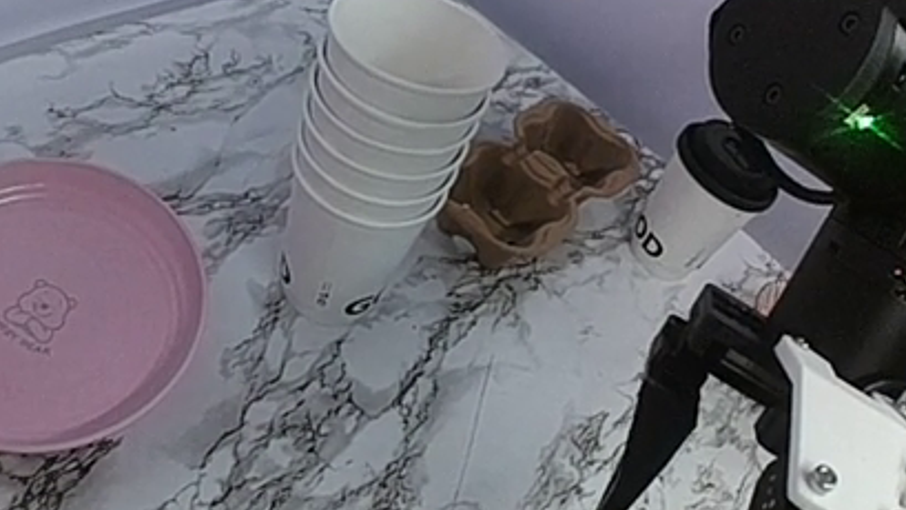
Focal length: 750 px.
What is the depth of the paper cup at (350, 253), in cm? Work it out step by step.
Real size ≈ 6.9 cm
Endpoints: (284, 235), (401, 267)
Apparent size = √((401 - 284)² + (267 - 235)²) = 121 px
Distance from the camera = focal length × real size / apparent size = 750 × 6.9 / 121 = 42.8 cm
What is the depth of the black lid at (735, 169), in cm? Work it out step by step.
Real size ≈ 8.8 cm
Endpoints: (682, 130), (775, 199)
Apparent size = √((775 - 682)² + (199 - 130)²) = 116 px
Distance from the camera = focal length × real size / apparent size = 750 × 8.8 / 116 = 56.9 cm
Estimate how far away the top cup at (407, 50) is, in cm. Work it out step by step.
Real size ≈ 8.5 cm
Endpoints: (330, 11), (488, 91)
Apparent size = √((488 - 330)² + (91 - 11)²) = 177 px
Distance from the camera = focal length × real size / apparent size = 750 × 8.5 / 177 = 36.0 cm
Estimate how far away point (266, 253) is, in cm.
47.1
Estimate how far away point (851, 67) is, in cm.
16.1
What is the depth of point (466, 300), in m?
0.509
